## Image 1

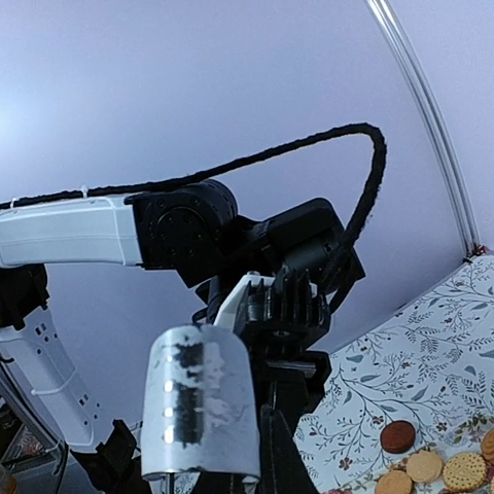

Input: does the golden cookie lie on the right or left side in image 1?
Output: right
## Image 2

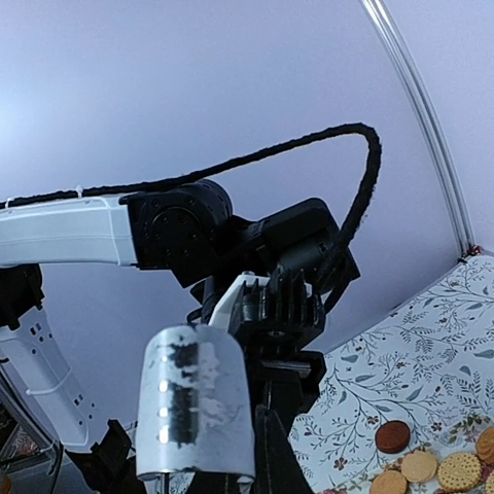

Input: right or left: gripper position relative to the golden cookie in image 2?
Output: left
